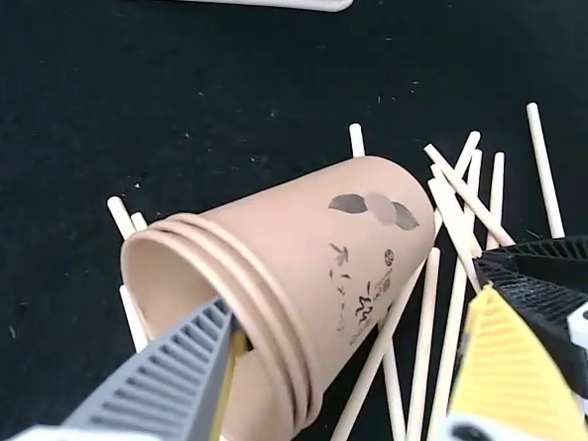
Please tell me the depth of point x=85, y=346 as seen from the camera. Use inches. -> 6.7in.
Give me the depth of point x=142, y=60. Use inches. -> 8.8in.
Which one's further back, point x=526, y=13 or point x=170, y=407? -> Point x=526, y=13.
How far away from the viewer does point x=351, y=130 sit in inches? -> 9.4in.
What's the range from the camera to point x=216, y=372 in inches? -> 3.8in.
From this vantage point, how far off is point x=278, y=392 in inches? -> 4.4in.
